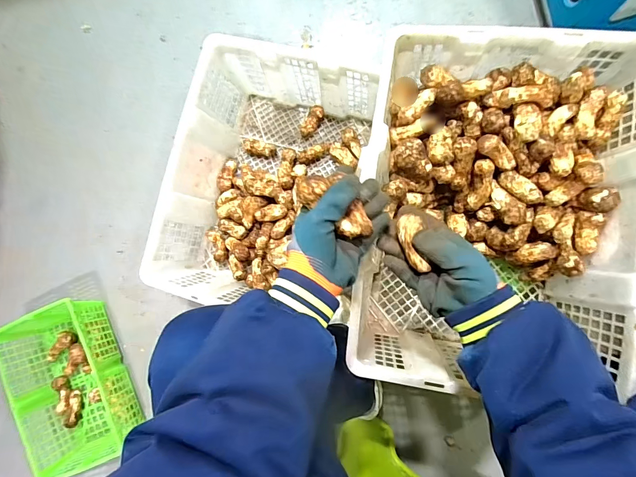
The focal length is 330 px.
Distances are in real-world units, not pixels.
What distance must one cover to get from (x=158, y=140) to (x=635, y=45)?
87.0cm

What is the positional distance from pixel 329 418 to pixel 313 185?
0.411 m

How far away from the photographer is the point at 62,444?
77.3 cm

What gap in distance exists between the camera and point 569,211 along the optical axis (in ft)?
1.618

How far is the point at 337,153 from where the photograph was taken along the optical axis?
69.4 centimetres

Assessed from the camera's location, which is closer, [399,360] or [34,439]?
[399,360]

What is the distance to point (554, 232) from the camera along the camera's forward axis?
0.478 metres

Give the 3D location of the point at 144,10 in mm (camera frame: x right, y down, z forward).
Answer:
(-417, -546, 812)

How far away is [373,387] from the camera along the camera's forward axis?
0.618 m

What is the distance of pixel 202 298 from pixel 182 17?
2.198 ft

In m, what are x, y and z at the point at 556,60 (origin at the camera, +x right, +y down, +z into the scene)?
(0.320, -0.237, 0.448)

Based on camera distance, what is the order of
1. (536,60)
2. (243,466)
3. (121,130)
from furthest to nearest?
(121,130)
(536,60)
(243,466)

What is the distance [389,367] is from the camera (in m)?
0.442

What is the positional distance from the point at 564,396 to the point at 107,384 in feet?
2.678

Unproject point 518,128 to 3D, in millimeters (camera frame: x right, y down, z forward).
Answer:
(276, -152, 461)

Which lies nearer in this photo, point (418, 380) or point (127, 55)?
point (418, 380)

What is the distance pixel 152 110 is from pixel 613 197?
895 mm

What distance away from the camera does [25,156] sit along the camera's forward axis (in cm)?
84.4

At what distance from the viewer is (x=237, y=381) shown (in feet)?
0.803

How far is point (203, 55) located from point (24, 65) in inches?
23.80

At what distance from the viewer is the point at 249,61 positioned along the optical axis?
2.088 ft

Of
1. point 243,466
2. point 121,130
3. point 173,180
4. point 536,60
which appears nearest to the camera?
point 243,466

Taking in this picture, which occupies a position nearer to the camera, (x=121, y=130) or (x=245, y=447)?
(x=245, y=447)
